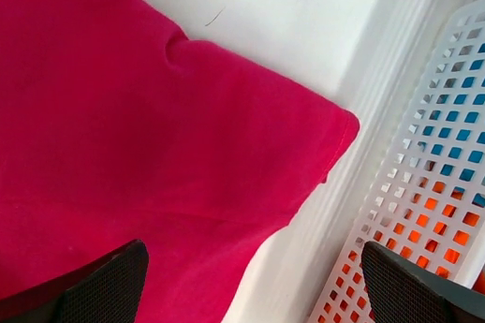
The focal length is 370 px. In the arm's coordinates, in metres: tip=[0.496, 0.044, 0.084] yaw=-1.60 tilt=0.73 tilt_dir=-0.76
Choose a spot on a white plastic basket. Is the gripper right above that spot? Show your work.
White plastic basket: at (454, 120)
Spot straight below the gripper: (200, 206)
Gap right in the image ~ 0.147 m
Gap up in the image ~ 0.042 m
Image right, in the arm's axes = (cos(yaw), sin(yaw)) = (cos(-1.60), sin(-1.60)) = (-0.029, -1.000)
Image up, in the arm's axes = (-sin(yaw), cos(yaw)) = (1.000, -0.029)
Move = gap right * image right + gap up * image up = 0.147 * (-0.029, -1.000) + 0.042 * (1.000, -0.029) = (0.038, -0.148) m
Goal = tip + move = (0.496, 0.044) + (0.038, -0.148) = (0.534, -0.104) m
Length of the move = sqrt(0.038**2 + (-0.148)**2) = 0.153 m
Lined up (within 0.02 m)? 0.153 >= 0.02, so no
